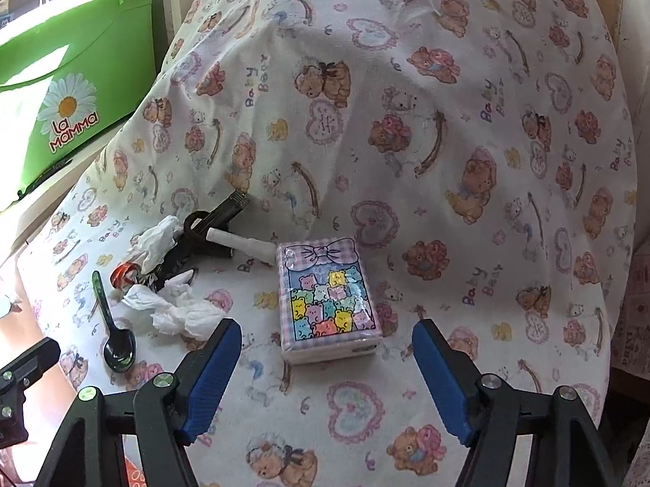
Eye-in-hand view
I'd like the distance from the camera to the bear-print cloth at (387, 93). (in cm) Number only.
14.4

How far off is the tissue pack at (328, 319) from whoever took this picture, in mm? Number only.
148

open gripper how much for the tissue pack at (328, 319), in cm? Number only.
5.0

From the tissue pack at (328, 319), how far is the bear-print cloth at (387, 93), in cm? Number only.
13.0

